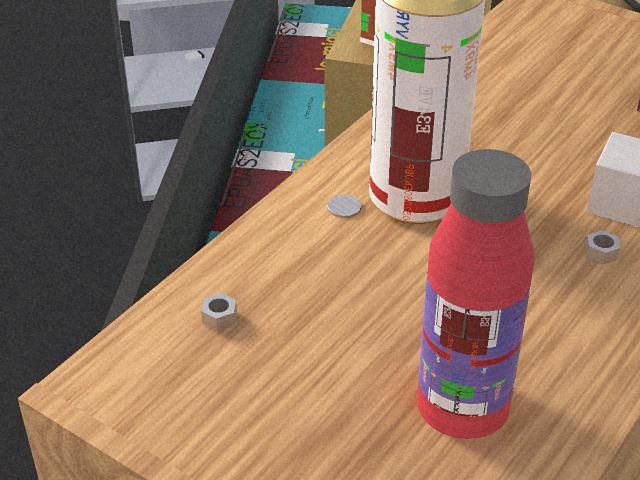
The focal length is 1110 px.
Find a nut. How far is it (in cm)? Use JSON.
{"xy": [219, 305], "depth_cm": 55.5}
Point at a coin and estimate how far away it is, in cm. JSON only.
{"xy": [344, 206], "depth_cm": 61.8}
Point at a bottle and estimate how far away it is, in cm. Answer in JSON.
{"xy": [476, 297], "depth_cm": 44.0}
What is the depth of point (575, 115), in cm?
69.1
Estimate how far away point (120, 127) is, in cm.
280.5
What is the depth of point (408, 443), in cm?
49.3
